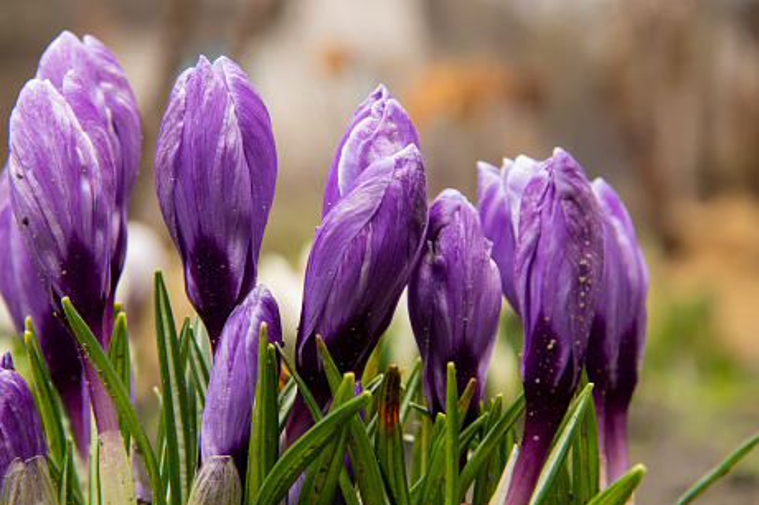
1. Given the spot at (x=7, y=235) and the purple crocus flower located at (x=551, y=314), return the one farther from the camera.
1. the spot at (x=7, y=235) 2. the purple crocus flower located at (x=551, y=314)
1
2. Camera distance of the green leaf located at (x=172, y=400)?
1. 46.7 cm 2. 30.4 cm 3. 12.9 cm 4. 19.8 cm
4
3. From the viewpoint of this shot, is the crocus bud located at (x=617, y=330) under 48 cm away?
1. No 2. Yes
2
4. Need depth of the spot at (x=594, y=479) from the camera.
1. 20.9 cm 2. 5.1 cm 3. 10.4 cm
1
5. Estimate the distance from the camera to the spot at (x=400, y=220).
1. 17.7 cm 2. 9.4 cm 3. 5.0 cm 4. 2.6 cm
1
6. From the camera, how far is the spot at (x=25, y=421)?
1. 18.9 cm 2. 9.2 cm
1
